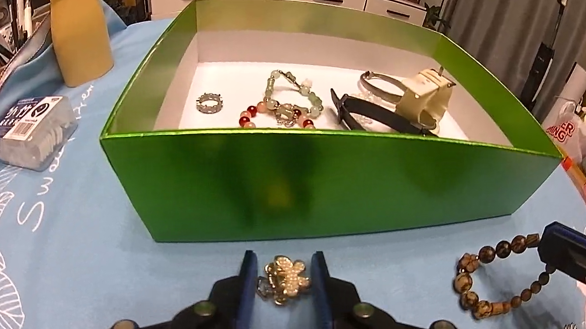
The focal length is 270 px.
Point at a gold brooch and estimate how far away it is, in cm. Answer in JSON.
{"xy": [284, 284], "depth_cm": 11.7}
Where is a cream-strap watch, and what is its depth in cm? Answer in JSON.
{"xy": [424, 99], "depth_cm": 16.3}
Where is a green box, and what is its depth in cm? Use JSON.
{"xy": [326, 193], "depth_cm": 10.9}
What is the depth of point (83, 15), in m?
0.174
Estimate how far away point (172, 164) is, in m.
0.086
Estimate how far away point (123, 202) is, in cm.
14.2
